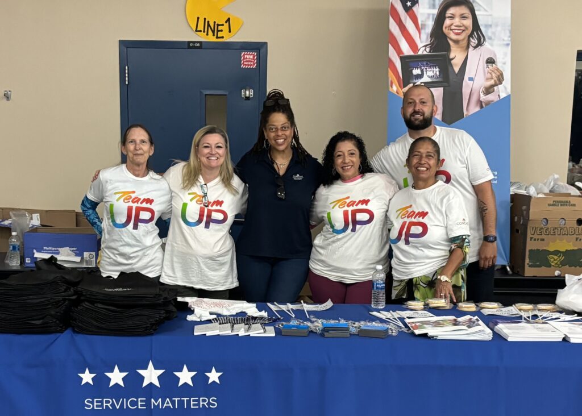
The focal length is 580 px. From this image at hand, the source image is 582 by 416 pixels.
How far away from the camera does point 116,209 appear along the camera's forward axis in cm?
276

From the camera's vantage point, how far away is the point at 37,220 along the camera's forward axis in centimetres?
400

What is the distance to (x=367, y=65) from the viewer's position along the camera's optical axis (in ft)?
14.0

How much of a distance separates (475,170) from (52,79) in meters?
3.05

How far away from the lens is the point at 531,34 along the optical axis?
424 cm

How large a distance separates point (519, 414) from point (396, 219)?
103 cm

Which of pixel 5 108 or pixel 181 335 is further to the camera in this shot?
pixel 5 108

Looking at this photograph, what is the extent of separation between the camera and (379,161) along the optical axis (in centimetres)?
327

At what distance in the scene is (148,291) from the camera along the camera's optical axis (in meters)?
2.05

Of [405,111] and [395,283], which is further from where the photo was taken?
[405,111]

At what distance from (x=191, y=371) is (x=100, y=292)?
0.43m

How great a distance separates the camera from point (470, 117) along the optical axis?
3.79 meters

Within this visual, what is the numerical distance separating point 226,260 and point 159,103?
1.82m

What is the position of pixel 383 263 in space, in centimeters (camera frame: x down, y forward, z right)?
(27, 283, 45)

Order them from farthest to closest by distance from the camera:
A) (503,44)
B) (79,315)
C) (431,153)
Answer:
(503,44) > (431,153) > (79,315)

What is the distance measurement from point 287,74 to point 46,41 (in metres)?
1.76

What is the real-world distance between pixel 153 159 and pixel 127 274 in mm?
2170

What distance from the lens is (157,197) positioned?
2812 millimetres

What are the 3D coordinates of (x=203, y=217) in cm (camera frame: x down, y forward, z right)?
(5, 279, -43)

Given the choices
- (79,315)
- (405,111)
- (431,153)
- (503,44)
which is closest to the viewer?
(79,315)

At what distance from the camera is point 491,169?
380 cm

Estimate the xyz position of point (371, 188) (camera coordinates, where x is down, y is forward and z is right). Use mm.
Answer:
(-97, 2855, 401)

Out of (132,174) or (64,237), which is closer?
(132,174)
